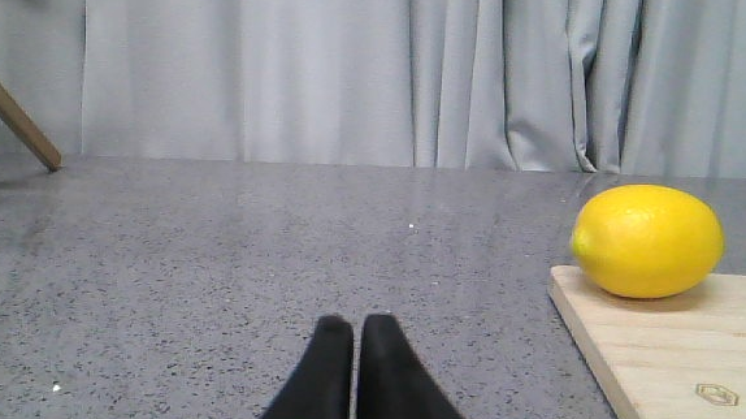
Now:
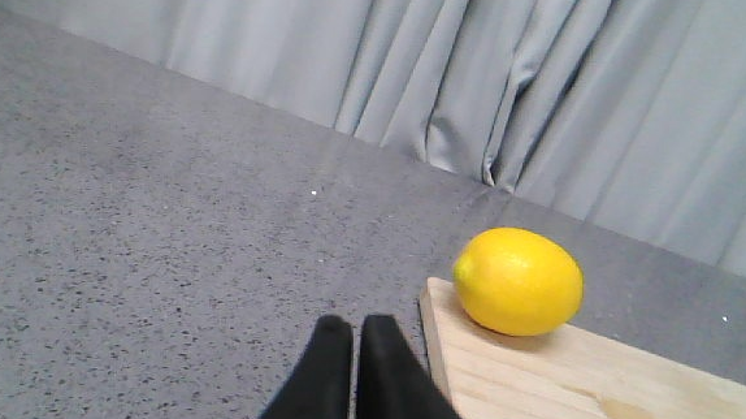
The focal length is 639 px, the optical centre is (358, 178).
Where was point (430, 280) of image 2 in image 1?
[554, 269]
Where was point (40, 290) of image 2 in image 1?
[174, 374]
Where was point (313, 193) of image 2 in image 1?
[411, 226]
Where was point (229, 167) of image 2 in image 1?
[322, 226]
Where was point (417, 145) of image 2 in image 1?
[503, 155]
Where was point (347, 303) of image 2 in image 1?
[474, 315]
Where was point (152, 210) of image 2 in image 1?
[260, 281]
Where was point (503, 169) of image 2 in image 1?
[600, 151]
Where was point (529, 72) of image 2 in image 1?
[589, 44]
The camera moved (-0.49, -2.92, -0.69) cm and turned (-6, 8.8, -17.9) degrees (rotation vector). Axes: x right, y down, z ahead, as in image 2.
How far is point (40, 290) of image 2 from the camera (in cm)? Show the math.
Same point in image 1: (174, 374)
Lens distortion: small
Corrected for the turn = (174, 374) rotated by (6, -8.8, 17.9) degrees = (24, 230)
Shift in y = 230 - 290 = -60 px
Pixels from centre = 230 - 178 = 52 px
Depth = (focal length * move down - pixels from centre * move ahead) / shift = (639 * (-2.92) - 52 * (-0.69)) / (-60) = (-1865.88 - (-35.88)) / (-60) = -1830 / (-60) = 30.5 cm
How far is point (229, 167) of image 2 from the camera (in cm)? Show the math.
Same point in image 1: (322, 226)
Lens distortion: small
Corrected for the turn = (322, 226) rotated by (6, -8.8, 17.9) degrees = (221, 131)
Shift in y = 131 - 167 = -36 px
Pixels from centre = 131 - 178 = -47 px
Depth = (focal length * move down - pixels from centre * move ahead) / shift = (639 * (-2.92) - (-47) * (-0.69)) / (-36) = (-1865.88 - 32.43) / (-36) = -1898.31 / (-36) = 52.7 cm
